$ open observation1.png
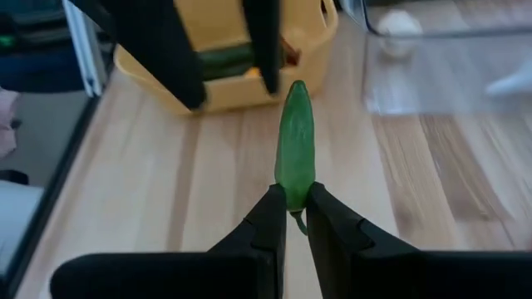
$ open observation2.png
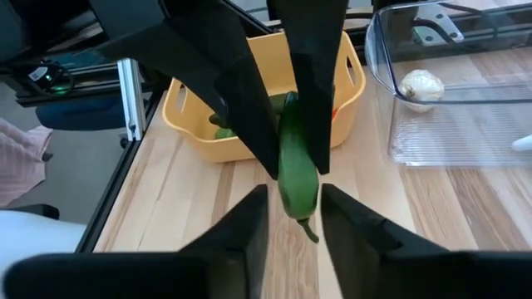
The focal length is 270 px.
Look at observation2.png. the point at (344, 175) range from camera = 11 inches.
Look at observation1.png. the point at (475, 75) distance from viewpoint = 11 inches.
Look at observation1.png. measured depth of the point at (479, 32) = 12 inches.
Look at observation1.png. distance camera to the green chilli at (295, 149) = 4 inches.
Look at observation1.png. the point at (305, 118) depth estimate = 4 inches.
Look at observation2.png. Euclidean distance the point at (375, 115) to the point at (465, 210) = 5 inches.
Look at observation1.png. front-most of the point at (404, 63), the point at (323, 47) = The point at (323, 47).
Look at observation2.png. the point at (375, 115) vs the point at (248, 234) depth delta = 10 inches.
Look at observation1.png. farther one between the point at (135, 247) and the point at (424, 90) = The point at (424, 90).
